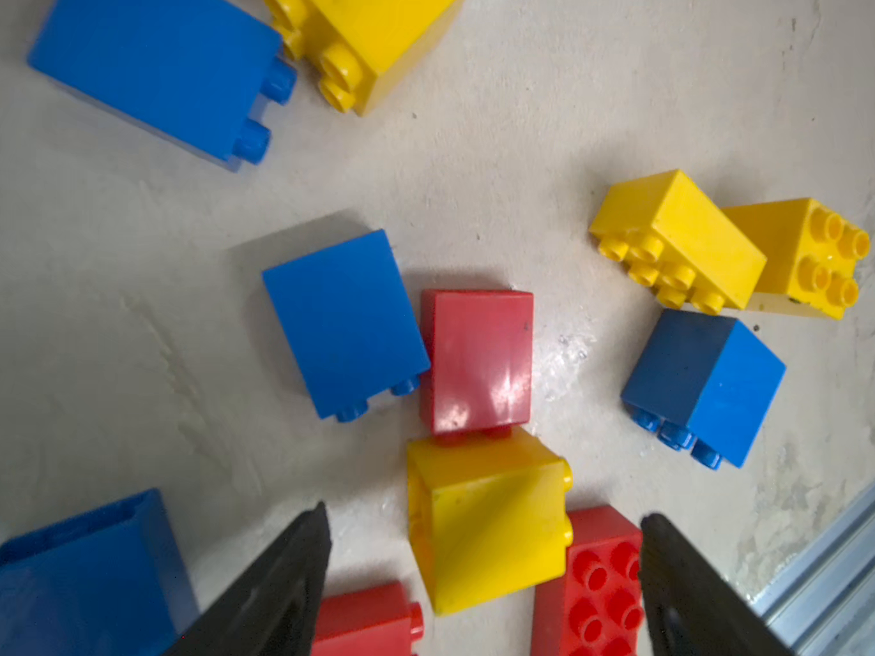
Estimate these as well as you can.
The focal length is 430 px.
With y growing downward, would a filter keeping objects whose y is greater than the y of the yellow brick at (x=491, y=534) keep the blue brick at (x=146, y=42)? No.
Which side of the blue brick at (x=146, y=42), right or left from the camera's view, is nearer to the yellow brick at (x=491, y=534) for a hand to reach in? Right.
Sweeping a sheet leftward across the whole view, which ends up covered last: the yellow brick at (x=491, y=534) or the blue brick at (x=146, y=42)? The blue brick.
